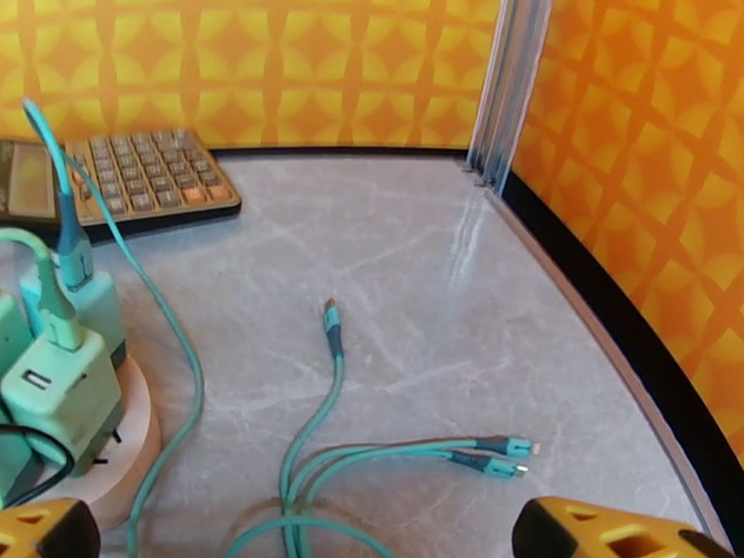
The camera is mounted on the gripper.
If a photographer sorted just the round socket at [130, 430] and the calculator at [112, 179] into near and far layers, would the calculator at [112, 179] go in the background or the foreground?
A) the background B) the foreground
A) the background
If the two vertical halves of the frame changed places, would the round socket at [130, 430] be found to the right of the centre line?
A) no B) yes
B) yes
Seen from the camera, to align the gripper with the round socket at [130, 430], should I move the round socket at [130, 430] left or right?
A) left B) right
B) right
